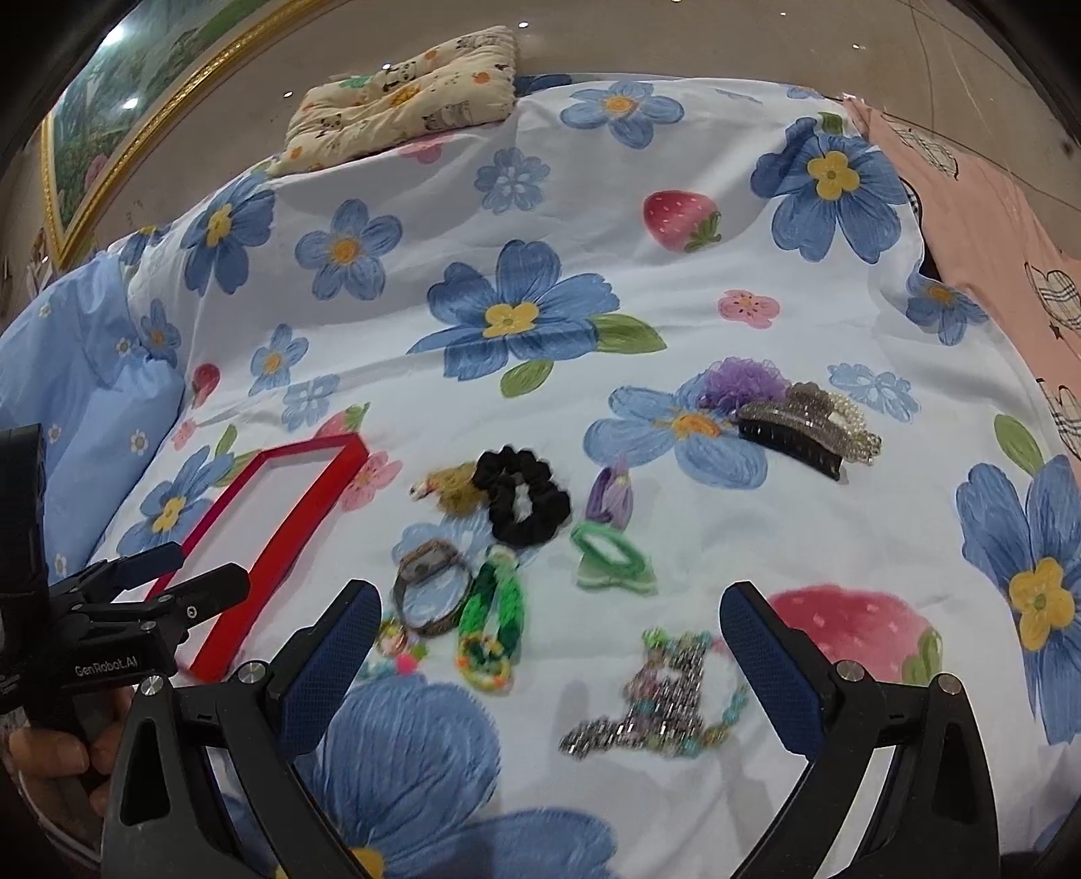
**Question:** Tell me how wide the black scrunchie is.
(A) 4.7 centimeters
(B) 7.9 centimeters
**Answer:** (A)

